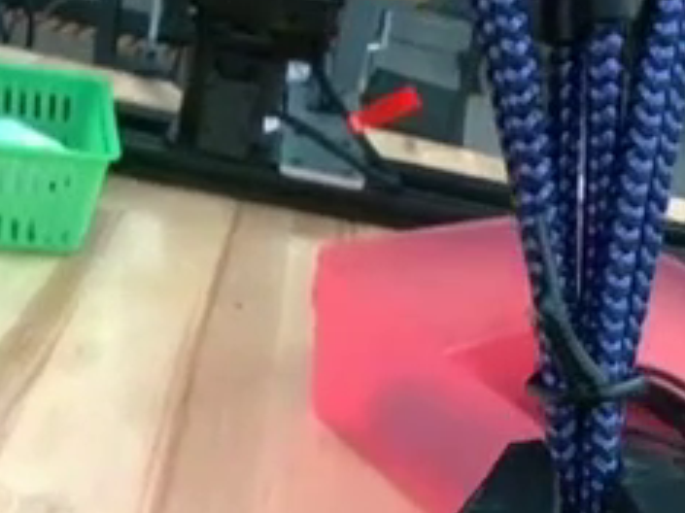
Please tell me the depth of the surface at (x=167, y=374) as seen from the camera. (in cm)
40.4

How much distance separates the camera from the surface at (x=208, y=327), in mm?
443

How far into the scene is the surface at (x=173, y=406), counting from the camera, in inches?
15.1

